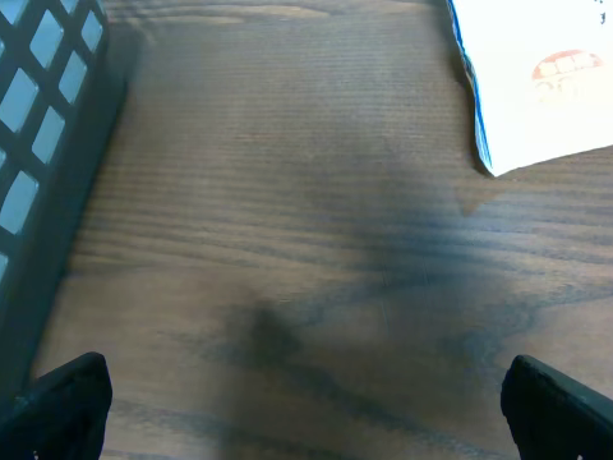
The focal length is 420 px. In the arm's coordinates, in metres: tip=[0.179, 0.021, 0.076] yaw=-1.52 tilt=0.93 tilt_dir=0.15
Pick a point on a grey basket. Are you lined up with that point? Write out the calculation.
Grey basket: pixel (9, 87)
Spot straight below the gripper: (328, 405)
Error right in the picture ≈ -0.117 m
Error up in the picture ≈ 0.109 m
Picture right, in the arm's axes = (cos(yaw), sin(yaw)) = (cos(-1.52), sin(-1.52)) = (0.051, -0.999)
Picture up, in the arm's axes = (-sin(yaw), cos(yaw)) = (0.999, 0.051)
Move = error right · picture right + error up · picture up = -0.117 · (0.051, -0.999) + 0.109 · (0.999, 0.051) = (0.103, 0.122) m
Target = tip + move = (0.179, 0.021) + (0.103, 0.122) = (0.282, 0.143) m
Distance to move = √(0.103² + 0.122²) = 0.160 m
Lined up (within 0.02 m)? 0.160 ≥ 0.02, so no
